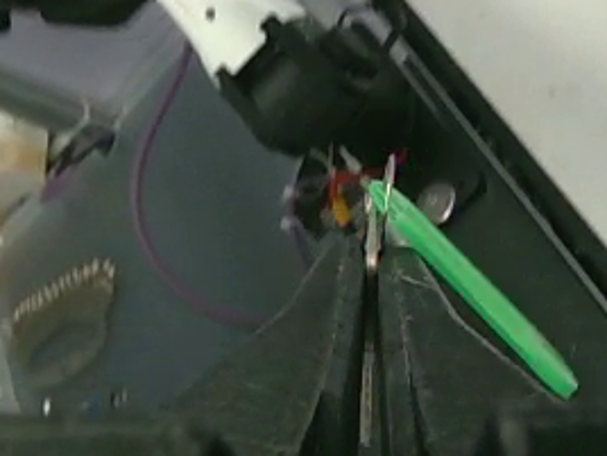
Q: I'd like the distance from the camera to pixel (390, 232). Use cm.
A: 15.3
Q: How far off is pixel (315, 239) from whoever took this picture? Use cm.
A: 69.1
Q: Along the viewing direction, how far away is pixel (580, 144)? Use cm.
A: 56.6
Q: How far are pixel (601, 291) and pixel (390, 232) from each other? Use cm.
A: 41.8
Q: Pixel (569, 277) — depth? Use cm.
A: 54.7
Q: Where along the depth axis is pixel (565, 71), counting from the camera? Use cm.
A: 58.6
Q: Please tell me the depth of pixel (601, 291) as seen from the camera. Use cm.
A: 53.4
